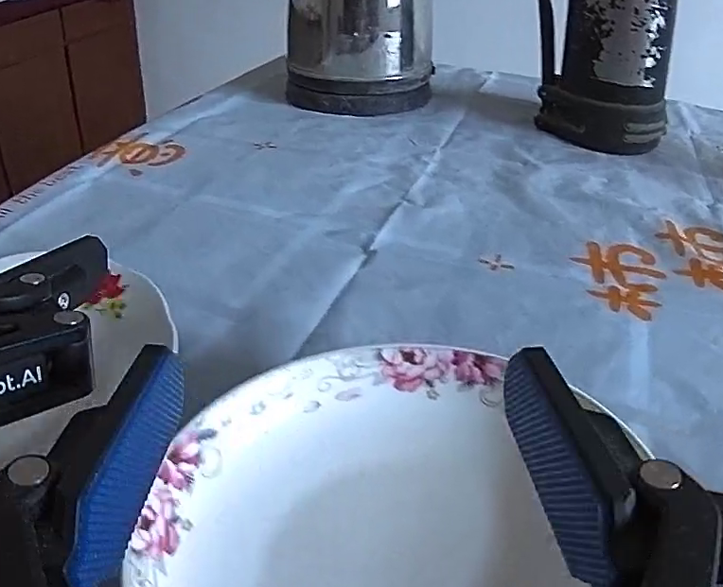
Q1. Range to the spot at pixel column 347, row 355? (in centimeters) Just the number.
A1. 22.5

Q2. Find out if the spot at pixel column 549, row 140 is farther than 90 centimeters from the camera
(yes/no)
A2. No.

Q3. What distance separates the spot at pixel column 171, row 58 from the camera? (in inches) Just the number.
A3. 86.5

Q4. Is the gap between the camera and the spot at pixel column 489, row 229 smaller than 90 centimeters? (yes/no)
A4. Yes.

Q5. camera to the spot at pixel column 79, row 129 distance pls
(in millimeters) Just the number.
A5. 2068

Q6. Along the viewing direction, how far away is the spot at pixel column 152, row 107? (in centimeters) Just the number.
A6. 238.7

